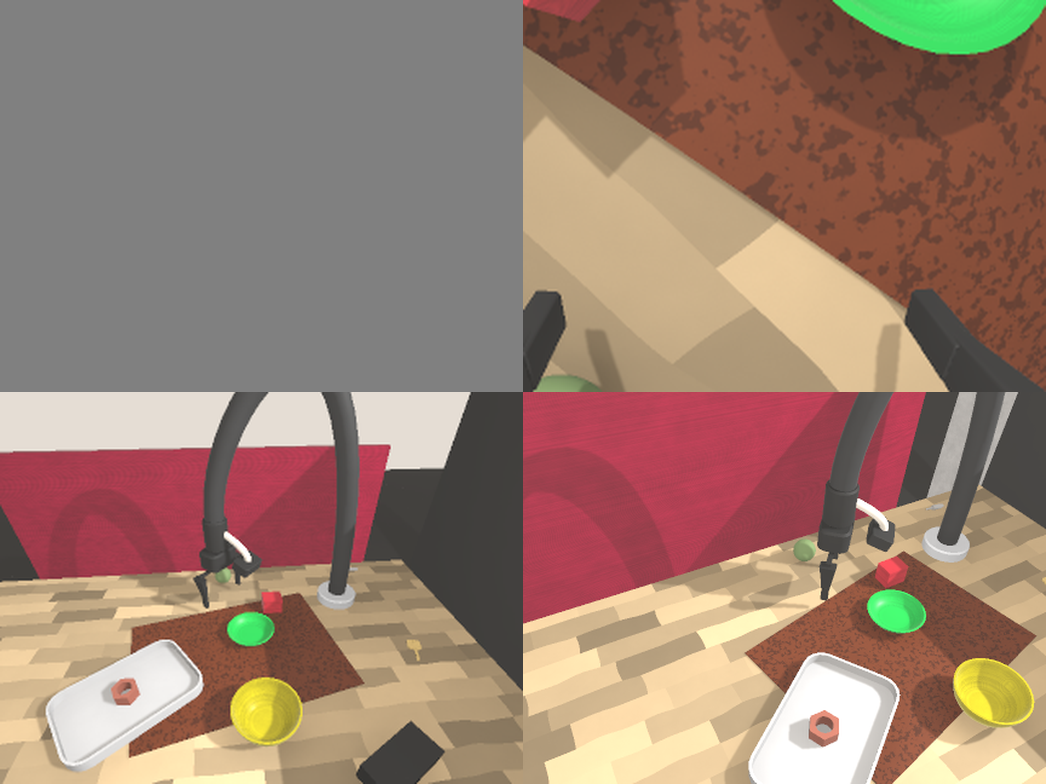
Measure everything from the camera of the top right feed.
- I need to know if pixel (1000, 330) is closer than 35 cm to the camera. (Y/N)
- Y.
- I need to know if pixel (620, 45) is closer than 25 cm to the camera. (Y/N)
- Y.
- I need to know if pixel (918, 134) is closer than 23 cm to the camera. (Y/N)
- Y.
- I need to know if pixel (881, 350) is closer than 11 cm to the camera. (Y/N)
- N.
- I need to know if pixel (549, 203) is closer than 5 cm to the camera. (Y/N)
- N.
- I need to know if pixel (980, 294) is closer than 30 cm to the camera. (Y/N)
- Y.
